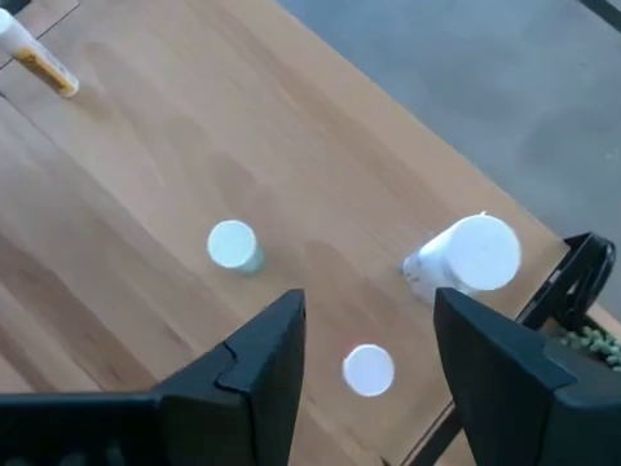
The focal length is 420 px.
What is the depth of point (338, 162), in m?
0.31
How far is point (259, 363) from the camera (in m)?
0.07
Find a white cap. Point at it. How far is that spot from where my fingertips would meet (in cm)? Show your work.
Where the fingertips would meet: pixel (378, 305), depth ≈ 10.9 cm
White cap: pixel (368, 363), depth ≈ 22.2 cm
Forward = object depth - fingertip depth = 22.2 - 10.9 = 11.3 cm
Right of the fingertips ≈ 0.6 cm
Down from the fingertips ≈ 5.0 cm
Straight-line distance = √(forward² + right² + down²) = √(11.3² + 0.6² + 5.0²) = 12.4 cm
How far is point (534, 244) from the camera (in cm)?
30.2
